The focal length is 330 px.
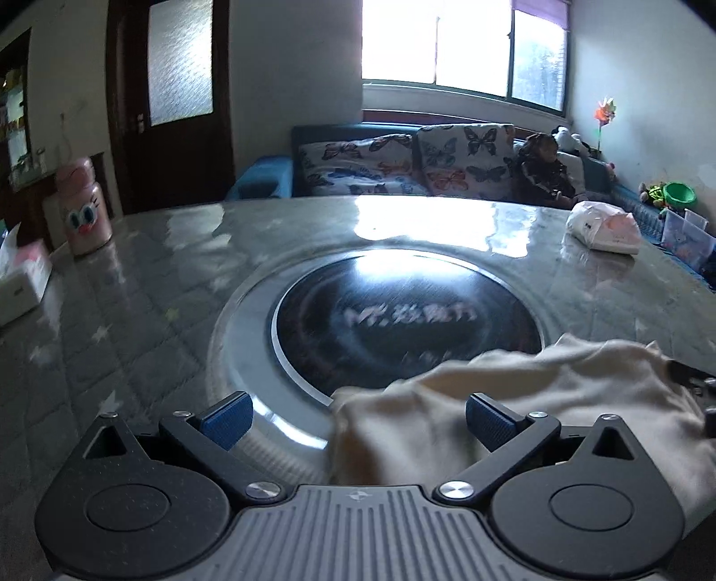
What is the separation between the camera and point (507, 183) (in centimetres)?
168.0

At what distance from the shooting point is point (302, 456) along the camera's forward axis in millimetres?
165

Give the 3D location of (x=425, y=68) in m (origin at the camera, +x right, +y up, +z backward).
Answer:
(0.523, 1.976, -2.092)

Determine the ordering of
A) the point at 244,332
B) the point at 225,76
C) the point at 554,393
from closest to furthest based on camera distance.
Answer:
1. the point at 554,393
2. the point at 244,332
3. the point at 225,76

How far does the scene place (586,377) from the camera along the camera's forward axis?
0.600 feet

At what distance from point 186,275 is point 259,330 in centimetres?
13.5

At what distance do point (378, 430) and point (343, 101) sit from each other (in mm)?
1975

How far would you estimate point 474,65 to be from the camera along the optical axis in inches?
81.80

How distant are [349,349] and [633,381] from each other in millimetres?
215

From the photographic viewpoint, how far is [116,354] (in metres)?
0.22

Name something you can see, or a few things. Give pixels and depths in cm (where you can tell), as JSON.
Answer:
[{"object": "round black glass hob", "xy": [402, 322]}, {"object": "pink cartoon-faced flask", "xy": [83, 208], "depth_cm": 34.8}, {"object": "butterfly-print sofa", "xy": [402, 165], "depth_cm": 164.9}, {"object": "glossy grey quilted-pattern table", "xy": [134, 290], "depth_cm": 29.6}, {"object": "cream-white soft garment", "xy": [537, 393], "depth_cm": 17.5}, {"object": "white tissue box", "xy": [22, 281]}]

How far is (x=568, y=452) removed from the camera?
0.251 ft

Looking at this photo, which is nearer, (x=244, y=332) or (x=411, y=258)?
(x=244, y=332)

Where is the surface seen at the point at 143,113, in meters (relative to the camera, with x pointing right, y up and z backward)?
(-1.480, 1.381, -1.599)

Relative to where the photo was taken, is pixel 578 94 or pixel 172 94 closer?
pixel 172 94

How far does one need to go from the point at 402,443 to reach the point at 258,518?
0.333 feet

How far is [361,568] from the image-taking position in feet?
0.13

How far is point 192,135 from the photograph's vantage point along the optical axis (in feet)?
5.71
